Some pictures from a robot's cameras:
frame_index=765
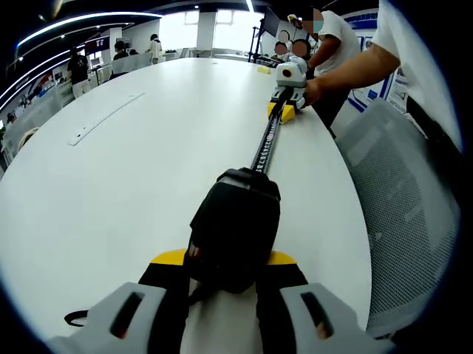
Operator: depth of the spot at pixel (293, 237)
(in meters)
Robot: 0.152
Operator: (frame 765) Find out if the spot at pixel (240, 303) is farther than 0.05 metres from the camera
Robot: Yes.
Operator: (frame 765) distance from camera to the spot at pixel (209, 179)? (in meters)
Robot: 0.191
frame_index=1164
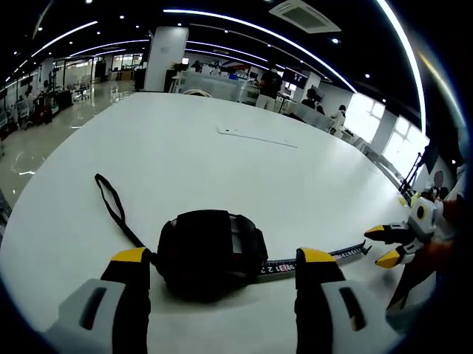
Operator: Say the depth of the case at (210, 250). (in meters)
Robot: 0.085
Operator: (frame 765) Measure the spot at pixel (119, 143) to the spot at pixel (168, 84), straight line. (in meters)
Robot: 0.384
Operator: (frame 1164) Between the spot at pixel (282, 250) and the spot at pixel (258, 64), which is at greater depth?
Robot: spot at pixel (258, 64)
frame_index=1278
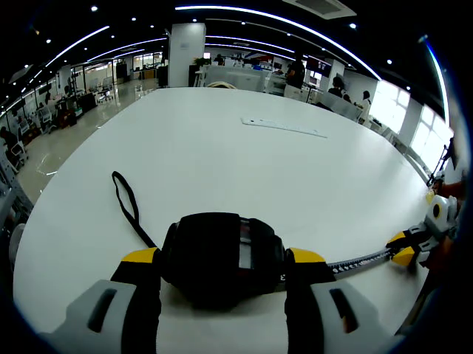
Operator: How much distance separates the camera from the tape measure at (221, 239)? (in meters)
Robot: 0.074
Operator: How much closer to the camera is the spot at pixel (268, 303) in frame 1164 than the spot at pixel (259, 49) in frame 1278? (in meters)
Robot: 4.560
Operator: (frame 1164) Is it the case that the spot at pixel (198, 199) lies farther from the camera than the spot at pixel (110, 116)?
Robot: No.
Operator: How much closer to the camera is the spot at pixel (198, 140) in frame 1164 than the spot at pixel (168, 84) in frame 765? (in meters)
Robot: 0.102
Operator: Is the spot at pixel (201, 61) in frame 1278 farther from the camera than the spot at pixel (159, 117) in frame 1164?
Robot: Yes.
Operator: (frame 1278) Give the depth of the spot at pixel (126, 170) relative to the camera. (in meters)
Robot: 0.221
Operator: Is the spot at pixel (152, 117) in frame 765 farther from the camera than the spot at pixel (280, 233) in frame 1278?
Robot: Yes.
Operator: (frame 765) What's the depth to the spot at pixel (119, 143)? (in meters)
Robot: 0.218
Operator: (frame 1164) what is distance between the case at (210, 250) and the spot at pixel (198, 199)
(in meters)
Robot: 0.139
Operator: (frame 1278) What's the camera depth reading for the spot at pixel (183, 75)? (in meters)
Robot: 3.933
